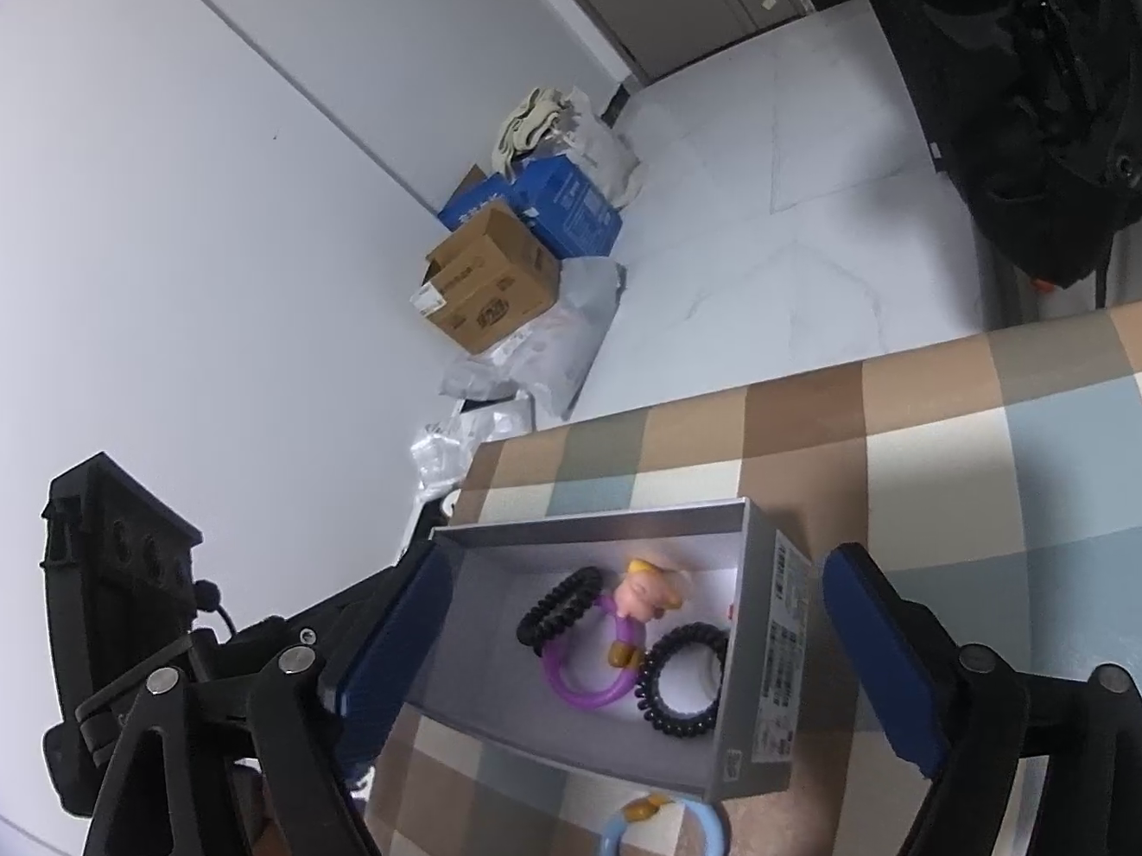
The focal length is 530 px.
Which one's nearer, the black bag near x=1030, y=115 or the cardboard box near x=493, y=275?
the black bag
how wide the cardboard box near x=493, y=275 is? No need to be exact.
About 29 cm.
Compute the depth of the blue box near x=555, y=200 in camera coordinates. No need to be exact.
About 121 cm.
